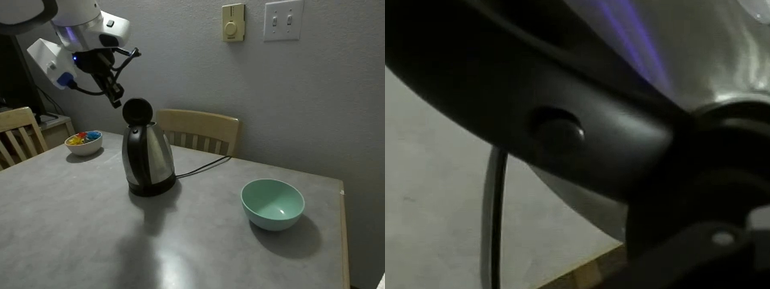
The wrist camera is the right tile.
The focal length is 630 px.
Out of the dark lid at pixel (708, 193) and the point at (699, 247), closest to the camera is the point at (699, 247).
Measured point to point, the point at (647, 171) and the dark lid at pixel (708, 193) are 1.1 inches apart.
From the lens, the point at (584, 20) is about 10.5 inches away.
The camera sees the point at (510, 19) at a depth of 11.5 inches.
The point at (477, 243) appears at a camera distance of 21.6 inches.
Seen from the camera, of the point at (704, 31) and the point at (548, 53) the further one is the point at (704, 31).
